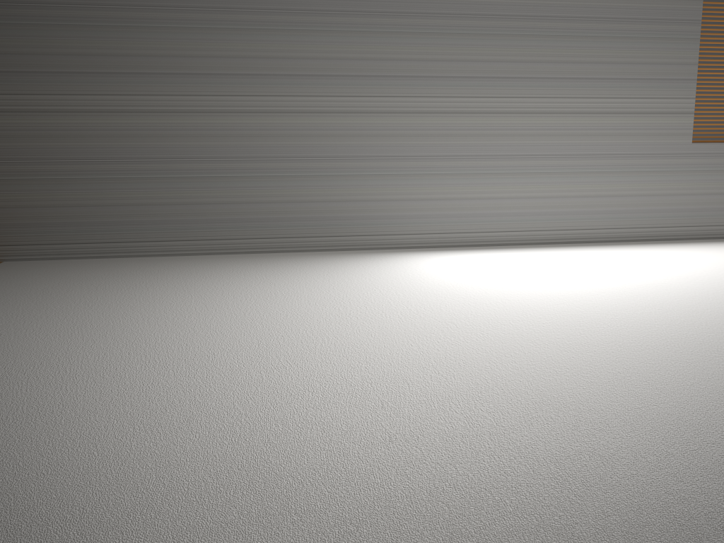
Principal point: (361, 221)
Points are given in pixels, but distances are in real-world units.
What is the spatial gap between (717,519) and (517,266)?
2297 mm

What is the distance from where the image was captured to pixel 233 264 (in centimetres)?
360

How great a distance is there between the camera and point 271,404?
5.88 ft

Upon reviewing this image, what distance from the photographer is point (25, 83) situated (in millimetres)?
3539

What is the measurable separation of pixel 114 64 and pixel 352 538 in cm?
316

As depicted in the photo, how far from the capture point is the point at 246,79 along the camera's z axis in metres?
3.72

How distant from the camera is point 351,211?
3.93 metres

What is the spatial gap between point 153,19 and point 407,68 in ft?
4.97

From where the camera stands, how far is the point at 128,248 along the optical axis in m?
3.76

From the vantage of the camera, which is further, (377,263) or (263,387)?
(377,263)

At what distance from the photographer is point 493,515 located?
50.4 inches

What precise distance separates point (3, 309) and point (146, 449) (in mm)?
1570

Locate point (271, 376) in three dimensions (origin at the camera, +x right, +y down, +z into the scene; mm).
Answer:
(-287, 493, 1988)

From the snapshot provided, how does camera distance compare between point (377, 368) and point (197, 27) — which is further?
point (197, 27)

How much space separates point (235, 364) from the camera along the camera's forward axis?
2.09 meters

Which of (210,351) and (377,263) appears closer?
(210,351)

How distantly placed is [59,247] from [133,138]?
78cm

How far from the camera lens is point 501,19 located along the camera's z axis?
389cm

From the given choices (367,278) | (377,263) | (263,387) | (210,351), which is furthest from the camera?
(377,263)

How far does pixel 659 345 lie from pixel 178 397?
1.67 meters

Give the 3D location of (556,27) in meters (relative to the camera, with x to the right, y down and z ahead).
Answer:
(1.23, -1.23, 3.96)

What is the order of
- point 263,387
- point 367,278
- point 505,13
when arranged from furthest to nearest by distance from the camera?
point 505,13
point 367,278
point 263,387

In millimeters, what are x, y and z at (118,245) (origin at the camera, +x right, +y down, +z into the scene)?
(-1461, 145, 3750)
